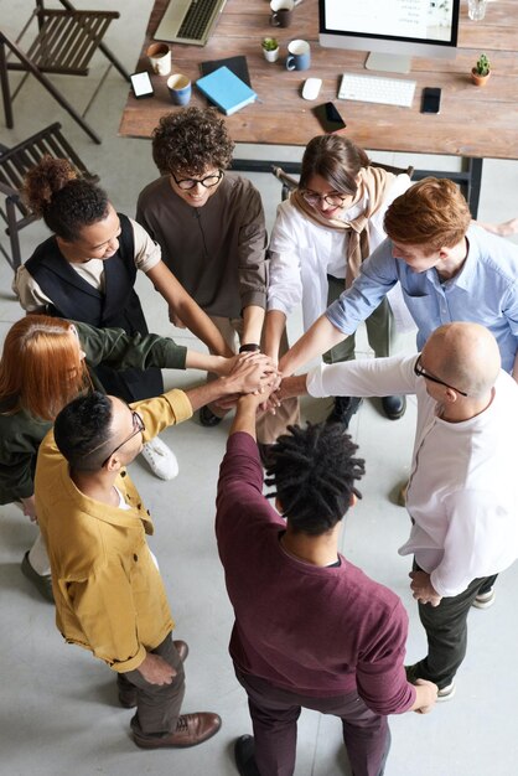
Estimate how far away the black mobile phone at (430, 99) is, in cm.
378.5
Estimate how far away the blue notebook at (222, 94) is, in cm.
386.5
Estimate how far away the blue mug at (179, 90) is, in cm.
386.7
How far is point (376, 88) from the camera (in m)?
3.846
